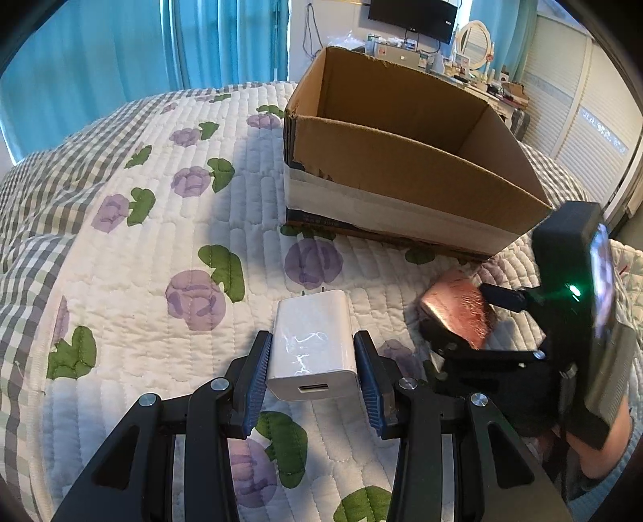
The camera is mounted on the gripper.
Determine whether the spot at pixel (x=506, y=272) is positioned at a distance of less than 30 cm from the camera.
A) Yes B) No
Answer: A
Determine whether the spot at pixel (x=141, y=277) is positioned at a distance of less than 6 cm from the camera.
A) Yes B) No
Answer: B
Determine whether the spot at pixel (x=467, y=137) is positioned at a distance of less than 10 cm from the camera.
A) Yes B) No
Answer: B
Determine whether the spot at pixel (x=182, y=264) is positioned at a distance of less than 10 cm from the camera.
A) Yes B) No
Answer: B
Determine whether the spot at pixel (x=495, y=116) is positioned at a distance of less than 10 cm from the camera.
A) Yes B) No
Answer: B
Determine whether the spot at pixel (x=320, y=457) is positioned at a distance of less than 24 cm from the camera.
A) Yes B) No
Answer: A
